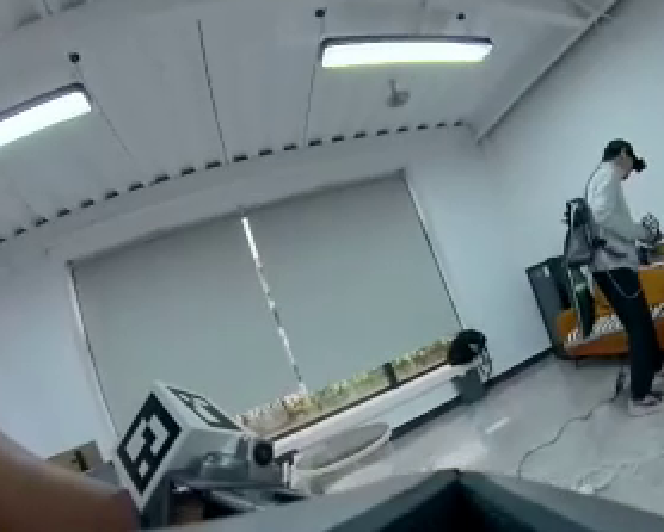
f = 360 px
How far from the camera would you say the surface at (638, 84) is?
The surface at (638, 84) sits about 2.00 meters away.
How far from the camera would you say the surface at (662, 77) is?
The surface at (662, 77) sits about 1.79 meters away.
How far from the camera would you say the surface at (431, 184) is?
The surface at (431, 184) sits about 3.97 meters away.
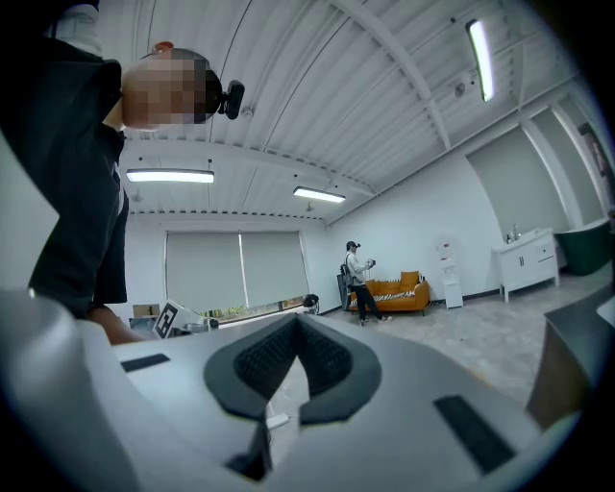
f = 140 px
How far from the camera would you say the surface at (386, 280) is?
The surface at (386, 280) sits about 3.25 meters away.
How far from the camera would you say the surface at (399, 222) is?
The surface at (399, 222) sits about 2.97 meters away.
How far from the camera would you say the surface at (408, 265) is?
The surface at (408, 265) sits about 2.79 meters away.
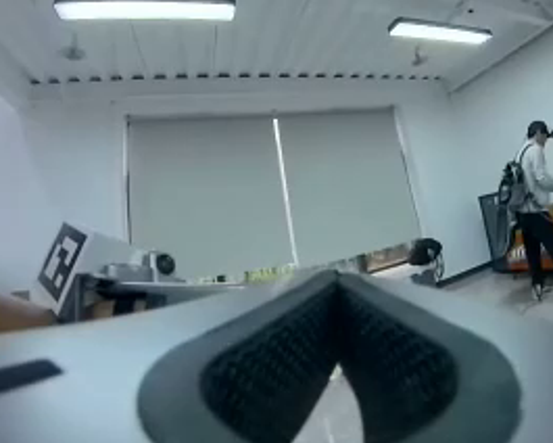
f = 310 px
How far from the camera would you say the surface at (370, 253) is?
The surface at (370, 253) sits about 4.07 meters away.
How far from the camera would you say the surface at (345, 42) is?
The surface at (345, 42) sits about 2.94 meters away.
How far from the camera would you say the surface at (55, 176) is?
The surface at (55, 176) sits about 3.35 meters away.
